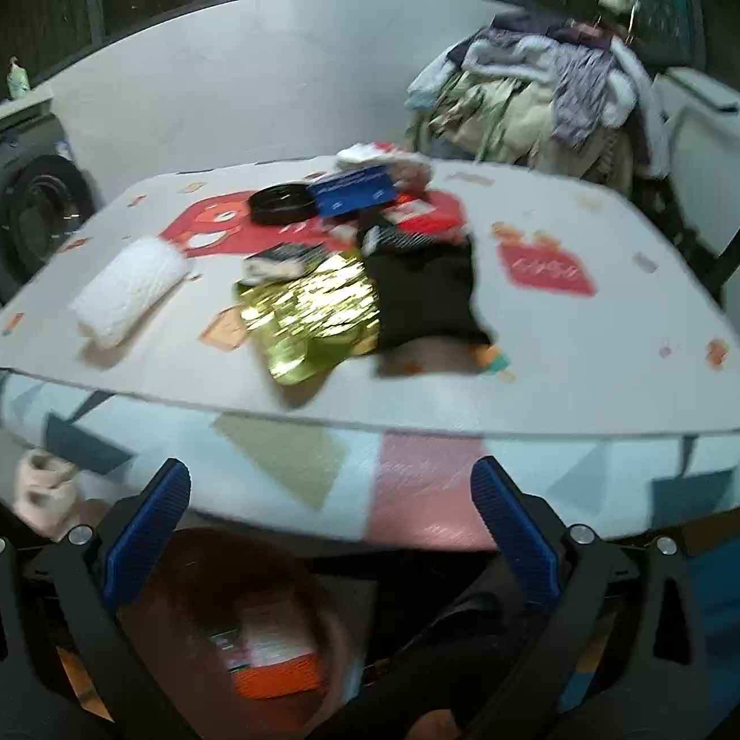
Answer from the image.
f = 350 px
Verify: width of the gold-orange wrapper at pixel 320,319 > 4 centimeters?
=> yes
